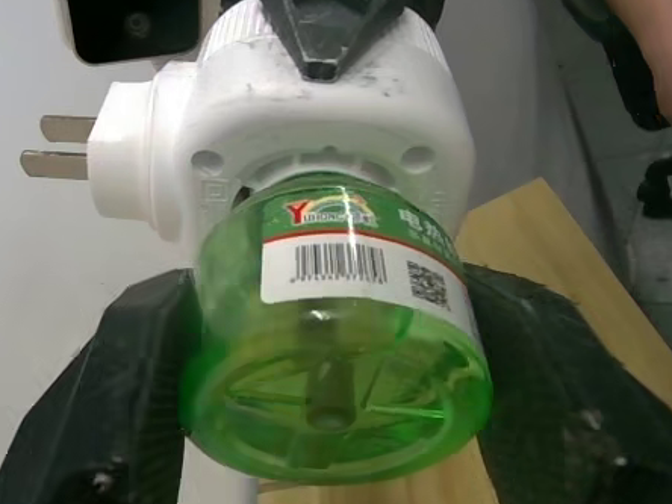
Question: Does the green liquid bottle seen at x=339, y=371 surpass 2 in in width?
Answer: No

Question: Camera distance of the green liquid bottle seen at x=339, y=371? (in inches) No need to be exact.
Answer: 3

